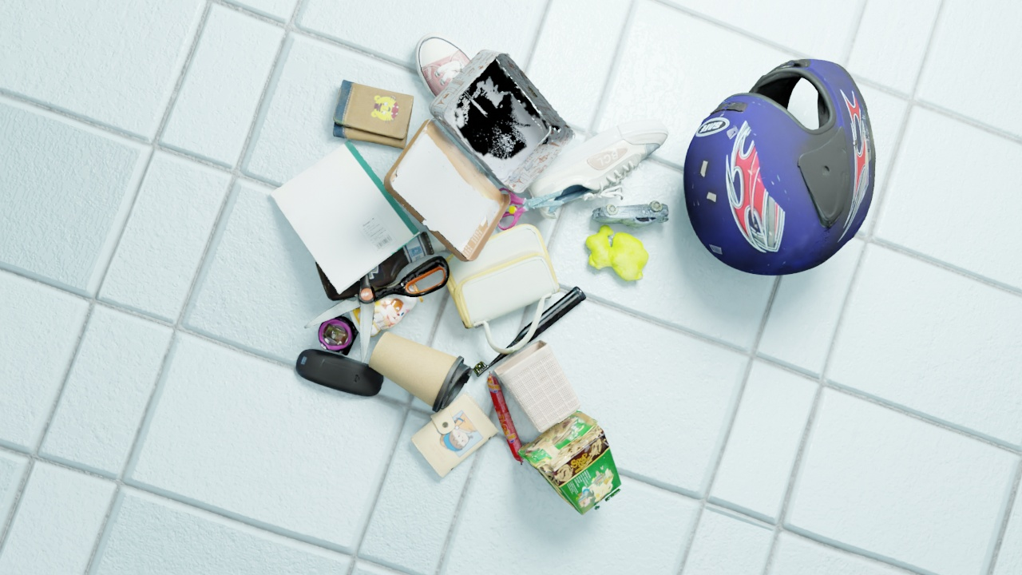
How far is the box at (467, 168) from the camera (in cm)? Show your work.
Opposite edges: (530, 80), (417, 220)
Actual size across the view: about 25.8 cm
Size in pixels = sqrt((530 - 417)^2 + (220 - 80)^2) = 180 px
Focal length: about 730 px
Depth = focal length * actual size / size in pixels = 730 * 25.8 / 180 = 104.6 cm
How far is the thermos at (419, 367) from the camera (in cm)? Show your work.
Opposite edges: (380, 337), (459, 392)
Actual size across the view: about 14.6 cm
Size in pixels = sqrt((459 - 380)^2 + (392 - 337)^2) = 96 px
Depth = focal length * actual size / size in pixels = 730 * 14.6 / 96 = 111.0 cm
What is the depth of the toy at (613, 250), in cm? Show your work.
Opposite edges: (585, 240), (645, 265)
Actual size across the view: about 10.4 cm
Size in pixels = sqrt((645 - 585)^2 + (265 - 240)^2) = 65 px
Depth = focal length * actual size / size in pixels = 730 * 10.4 / 65 = 116.8 cm
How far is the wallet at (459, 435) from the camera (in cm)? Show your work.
Opposite edges: (423, 457), (482, 409)
Actual size across the view: about 11.8 cm
Size in pixels = sqrt((482 - 423)^2 + (457 - 409)^2) = 76 px
Depth = focal length * actual size / size in pixels = 730 * 11.8 / 76 = 113.3 cm
